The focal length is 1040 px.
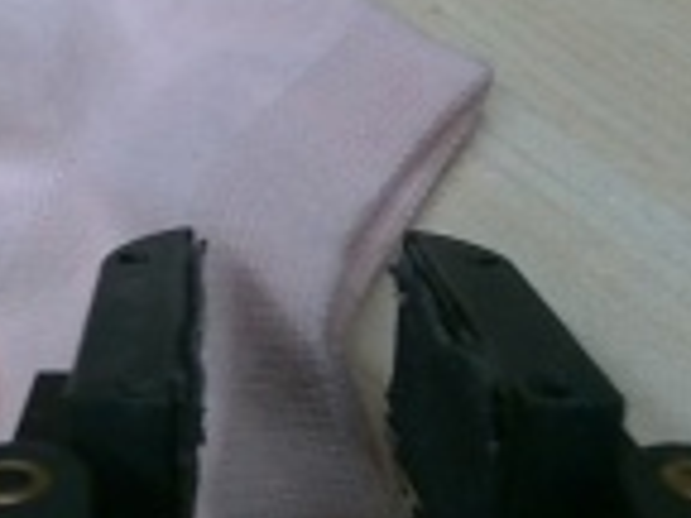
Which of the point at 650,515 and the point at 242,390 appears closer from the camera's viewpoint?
the point at 650,515

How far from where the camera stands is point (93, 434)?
0.234ft

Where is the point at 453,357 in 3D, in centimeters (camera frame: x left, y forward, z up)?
(-0.8, 8.2, -0.8)

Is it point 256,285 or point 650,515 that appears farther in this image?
point 256,285

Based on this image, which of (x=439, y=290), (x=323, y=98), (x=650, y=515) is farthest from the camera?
(x=323, y=98)

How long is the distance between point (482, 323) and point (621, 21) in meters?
0.071

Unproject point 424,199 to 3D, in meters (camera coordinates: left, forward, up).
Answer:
(-0.009, 0.121, 0.007)

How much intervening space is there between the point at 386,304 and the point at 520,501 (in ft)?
0.121

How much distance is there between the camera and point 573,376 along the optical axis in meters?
0.077

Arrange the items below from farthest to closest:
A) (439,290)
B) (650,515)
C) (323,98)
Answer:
(323,98), (439,290), (650,515)

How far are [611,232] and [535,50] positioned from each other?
0.026 meters

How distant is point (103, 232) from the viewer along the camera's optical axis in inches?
4.30

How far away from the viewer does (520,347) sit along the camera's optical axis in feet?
0.264

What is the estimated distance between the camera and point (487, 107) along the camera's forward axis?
5.33 inches

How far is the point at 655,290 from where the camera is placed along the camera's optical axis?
0.426 feet

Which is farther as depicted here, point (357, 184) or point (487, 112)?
point (487, 112)

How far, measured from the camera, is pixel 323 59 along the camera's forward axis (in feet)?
0.411

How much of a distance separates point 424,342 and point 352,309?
1.9 centimetres

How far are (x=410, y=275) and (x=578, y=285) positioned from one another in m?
0.041

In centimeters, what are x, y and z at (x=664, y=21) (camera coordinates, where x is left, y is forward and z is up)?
(-4.0, 14.0, 3.1)

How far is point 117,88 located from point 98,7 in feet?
0.051

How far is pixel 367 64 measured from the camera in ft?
0.435

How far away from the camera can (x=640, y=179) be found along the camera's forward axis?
134 millimetres
